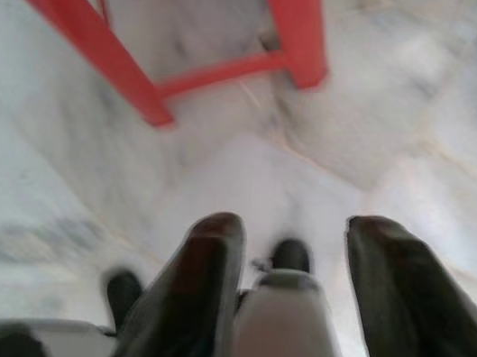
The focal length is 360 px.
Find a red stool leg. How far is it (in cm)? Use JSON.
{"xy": [68, 12], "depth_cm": 35.4}
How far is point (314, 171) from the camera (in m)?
0.623
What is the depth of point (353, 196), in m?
0.615
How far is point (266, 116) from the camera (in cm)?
63.4
